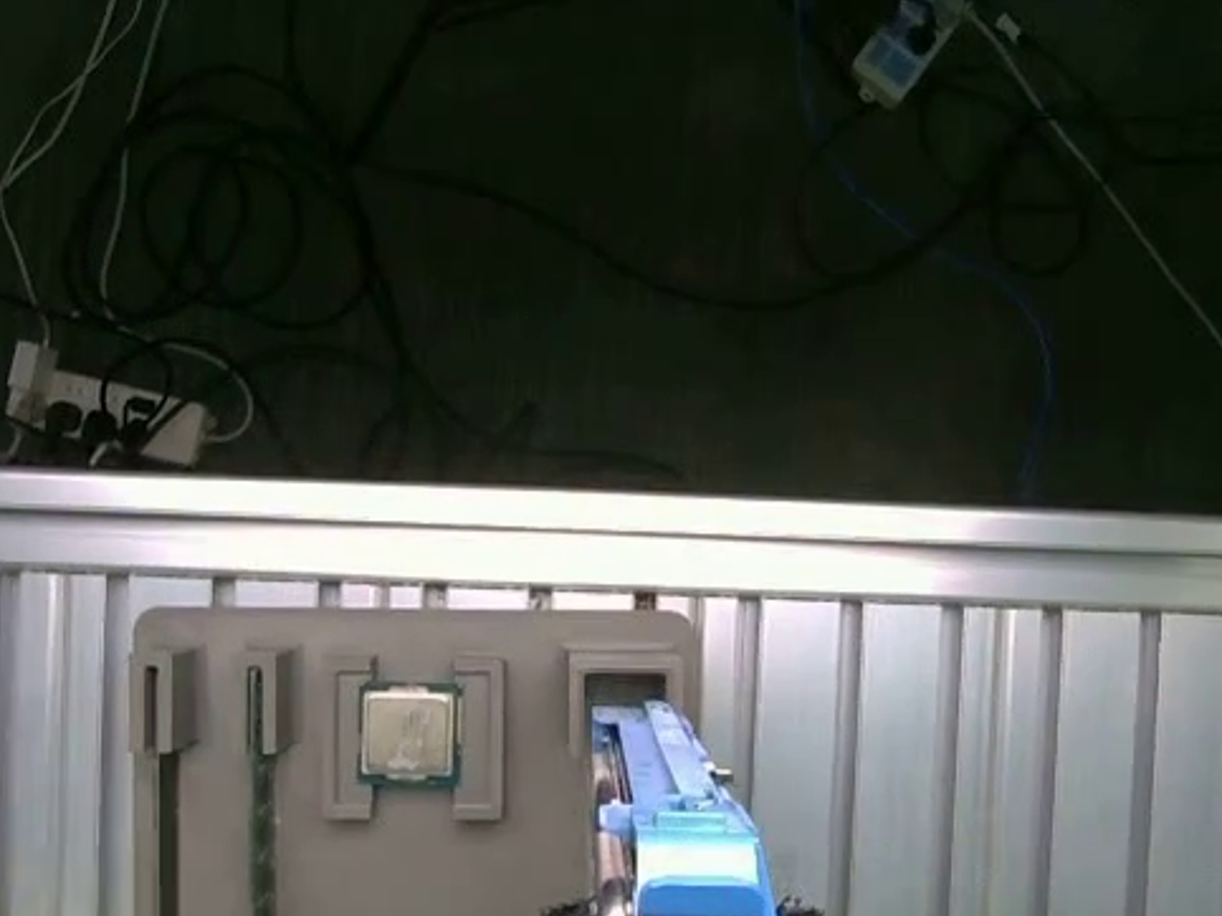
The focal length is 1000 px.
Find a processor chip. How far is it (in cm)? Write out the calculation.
Position in the image: (413, 740)
Edges: (408, 687), (408, 783)
Size in pixels = 783 - 687 = 96 px
True size ≈ 3.5 cm
Depth = focal length · true size / size in pixels = 1000 · 3.5 / 96 = 36.5 cm
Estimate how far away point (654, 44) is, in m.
1.189
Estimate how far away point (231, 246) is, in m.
1.192
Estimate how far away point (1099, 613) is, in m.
0.390
